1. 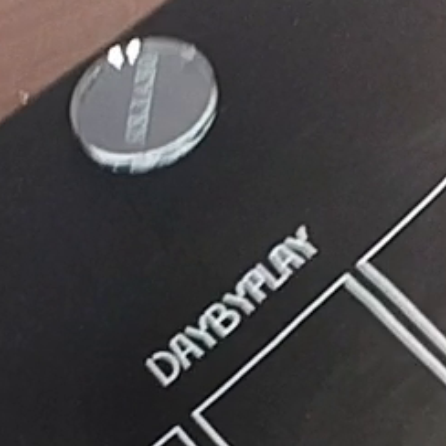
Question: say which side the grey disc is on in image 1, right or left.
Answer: left

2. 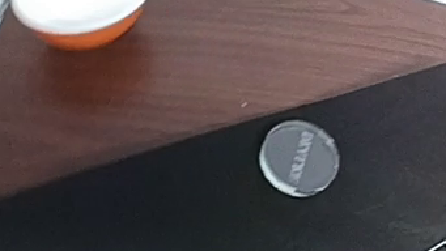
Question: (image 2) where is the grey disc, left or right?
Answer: right

